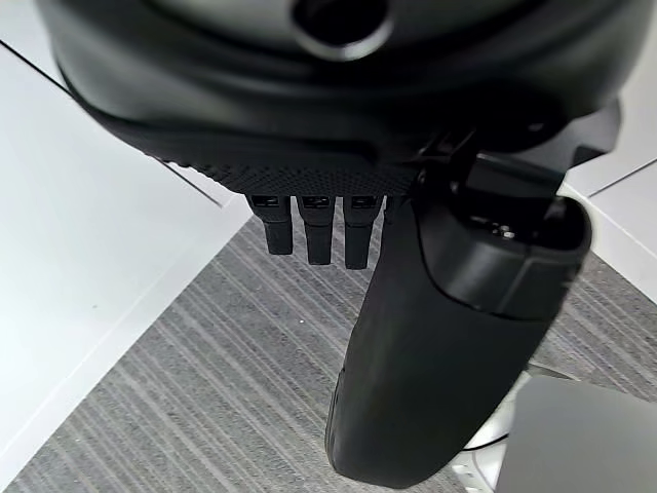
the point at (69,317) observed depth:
41.9 cm
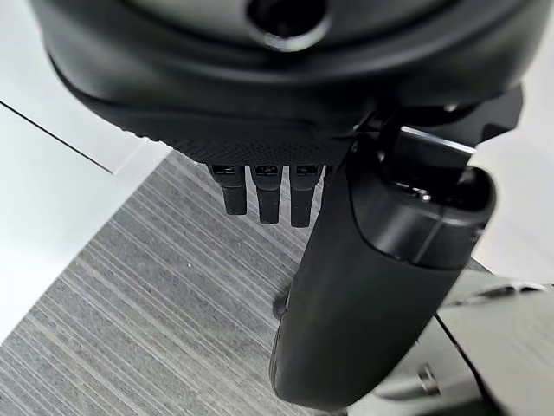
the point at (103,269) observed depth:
57.7 cm
